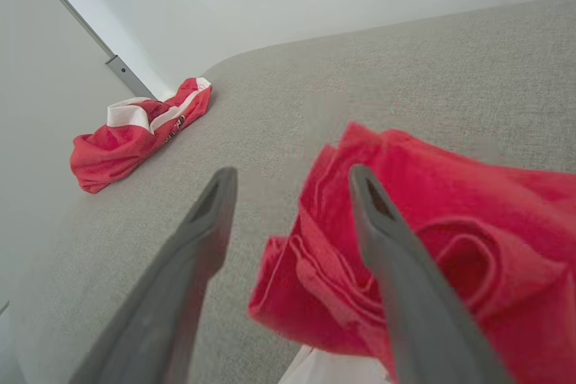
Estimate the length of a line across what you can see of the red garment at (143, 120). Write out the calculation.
Real size ≈ 20.1 cm
Opposite edges: (75, 176), (196, 78)
Size in the image = sqrt((196 - 75)^2 + (176 - 78)^2) = 156 px
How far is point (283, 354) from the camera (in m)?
0.16
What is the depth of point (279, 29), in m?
0.67
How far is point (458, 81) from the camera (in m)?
0.23
